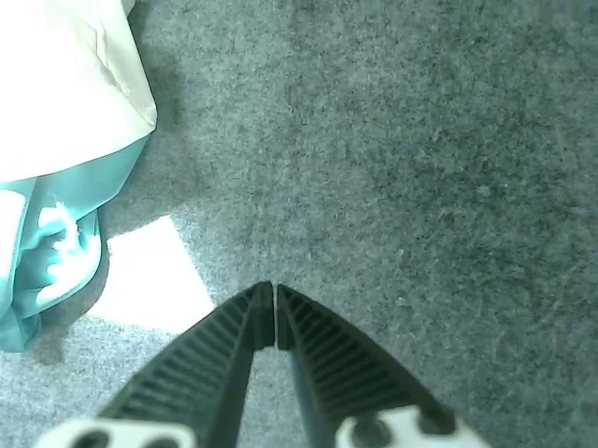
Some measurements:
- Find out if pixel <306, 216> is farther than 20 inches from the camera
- No.
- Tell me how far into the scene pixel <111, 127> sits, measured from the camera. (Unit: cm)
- Pixel <111, 127> sits about 20.4 centimetres away.
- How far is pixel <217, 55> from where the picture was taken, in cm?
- It's 25.4 centimetres away.
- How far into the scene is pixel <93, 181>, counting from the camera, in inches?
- It's roughly 9.3 inches from the lens.
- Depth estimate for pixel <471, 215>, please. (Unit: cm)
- It's 24.8 centimetres away.
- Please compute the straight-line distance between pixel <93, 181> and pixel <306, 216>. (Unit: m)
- That's roughly 0.122 metres.
